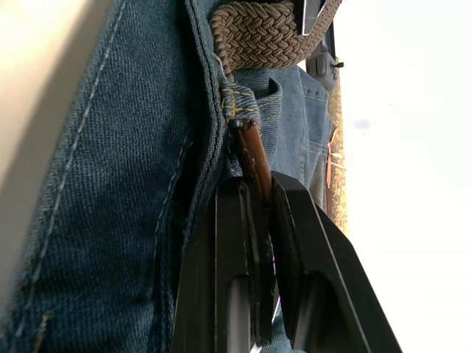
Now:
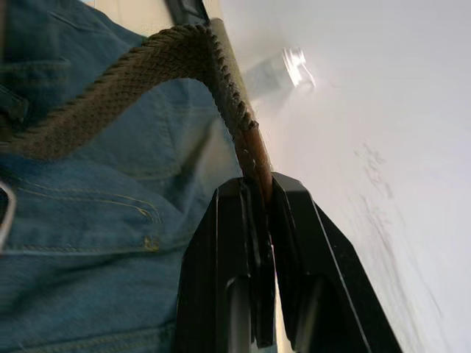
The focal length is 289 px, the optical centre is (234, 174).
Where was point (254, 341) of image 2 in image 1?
on the gripper
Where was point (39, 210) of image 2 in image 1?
hidden
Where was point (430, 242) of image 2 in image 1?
out of view
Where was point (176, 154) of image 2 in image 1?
hidden
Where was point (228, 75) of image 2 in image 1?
moved
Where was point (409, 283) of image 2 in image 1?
out of view
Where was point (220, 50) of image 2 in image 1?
moved
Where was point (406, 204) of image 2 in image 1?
out of view
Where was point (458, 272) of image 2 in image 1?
out of view
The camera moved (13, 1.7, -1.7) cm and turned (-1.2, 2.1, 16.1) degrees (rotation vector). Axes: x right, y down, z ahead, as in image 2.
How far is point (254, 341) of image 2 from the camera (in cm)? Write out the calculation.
In image 1: it moves with the camera, so can't triangulate
Depth: about 6.7 cm
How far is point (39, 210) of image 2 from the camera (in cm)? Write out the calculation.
In image 1: hidden, so can't triangulate
Depth: about 16.3 cm
